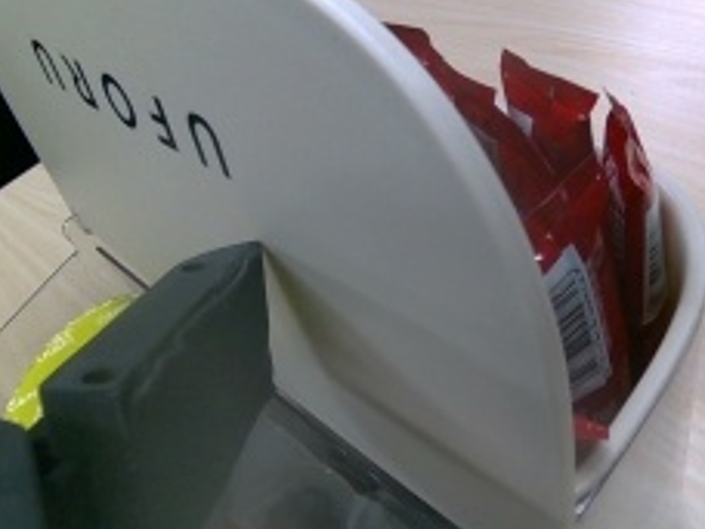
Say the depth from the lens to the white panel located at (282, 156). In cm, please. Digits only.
9.1
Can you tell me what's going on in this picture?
A dark gripper is up against a white panel with black lettering, and behind the panel a light-coloured container holds shiny packets on a pale wood-grain table.
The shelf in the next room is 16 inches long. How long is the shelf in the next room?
The shelf in the next room is 16 inches long.
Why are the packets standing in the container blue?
The packets in the container are actually red, not blue.
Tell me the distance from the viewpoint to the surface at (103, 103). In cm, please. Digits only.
13.3
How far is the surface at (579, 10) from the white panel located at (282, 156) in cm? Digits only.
39.5
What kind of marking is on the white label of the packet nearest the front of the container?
A black barcode
